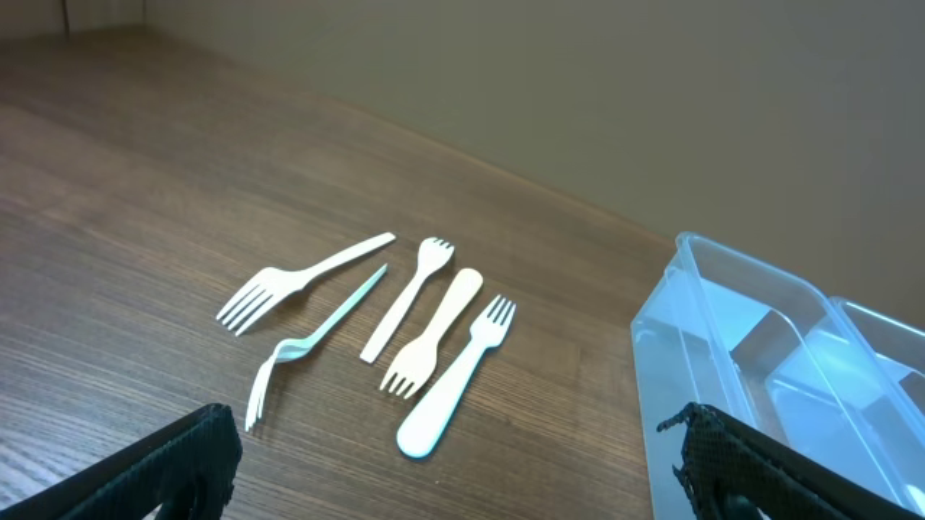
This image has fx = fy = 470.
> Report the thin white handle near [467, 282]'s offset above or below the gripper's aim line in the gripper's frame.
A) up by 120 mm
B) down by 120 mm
B
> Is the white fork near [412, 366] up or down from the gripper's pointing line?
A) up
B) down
B
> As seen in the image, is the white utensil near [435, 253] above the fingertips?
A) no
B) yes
B
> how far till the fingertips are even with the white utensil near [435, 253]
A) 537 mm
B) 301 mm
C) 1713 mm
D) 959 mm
B
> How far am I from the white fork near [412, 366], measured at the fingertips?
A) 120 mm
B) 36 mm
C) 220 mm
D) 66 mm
C
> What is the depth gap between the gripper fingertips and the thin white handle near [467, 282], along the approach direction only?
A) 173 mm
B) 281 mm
B
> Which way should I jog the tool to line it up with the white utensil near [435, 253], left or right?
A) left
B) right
A
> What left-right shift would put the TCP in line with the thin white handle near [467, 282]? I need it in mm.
right by 3 mm
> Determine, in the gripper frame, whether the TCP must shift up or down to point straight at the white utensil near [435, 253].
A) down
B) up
A
